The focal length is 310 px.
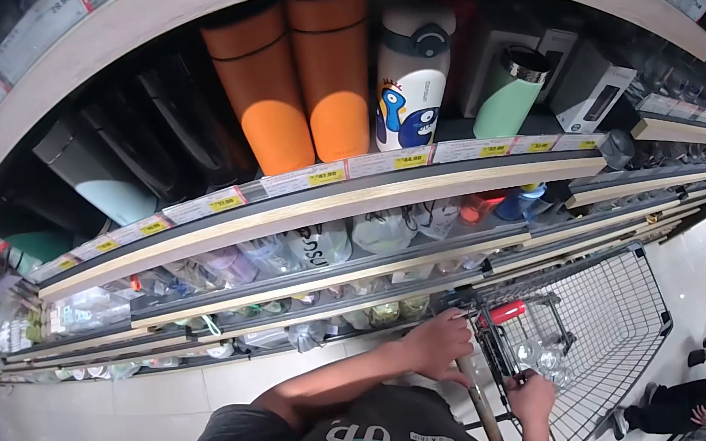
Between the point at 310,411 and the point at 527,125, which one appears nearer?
the point at 310,411

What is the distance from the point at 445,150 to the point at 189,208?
300 millimetres

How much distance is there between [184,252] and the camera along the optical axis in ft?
1.193

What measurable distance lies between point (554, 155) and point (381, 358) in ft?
1.321

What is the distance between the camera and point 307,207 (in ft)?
1.152

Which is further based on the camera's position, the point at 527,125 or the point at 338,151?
the point at 527,125

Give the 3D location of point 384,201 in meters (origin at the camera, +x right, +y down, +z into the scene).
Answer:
(0.036, -0.021, 0.359)

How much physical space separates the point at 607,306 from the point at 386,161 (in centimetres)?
118.1

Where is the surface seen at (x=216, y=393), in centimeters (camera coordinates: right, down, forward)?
(-76.3, 88.0, 136.4)

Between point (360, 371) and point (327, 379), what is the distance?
0.174 ft

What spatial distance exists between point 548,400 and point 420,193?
1.400ft

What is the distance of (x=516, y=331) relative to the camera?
946 mm

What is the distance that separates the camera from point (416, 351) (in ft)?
1.484

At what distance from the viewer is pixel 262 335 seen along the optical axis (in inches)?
41.71

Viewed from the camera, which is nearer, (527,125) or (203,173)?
(203,173)

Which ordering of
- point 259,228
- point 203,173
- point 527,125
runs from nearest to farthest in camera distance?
1. point 203,173
2. point 259,228
3. point 527,125

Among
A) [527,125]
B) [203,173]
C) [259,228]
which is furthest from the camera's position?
[527,125]

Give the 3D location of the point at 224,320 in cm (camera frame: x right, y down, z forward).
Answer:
(-43.4, 31.4, 93.4)

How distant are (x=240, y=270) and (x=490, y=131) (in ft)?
1.605

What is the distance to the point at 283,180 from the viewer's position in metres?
0.331

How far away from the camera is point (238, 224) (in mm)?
345

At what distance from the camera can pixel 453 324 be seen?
1.608ft

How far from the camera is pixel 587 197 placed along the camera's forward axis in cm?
46.5
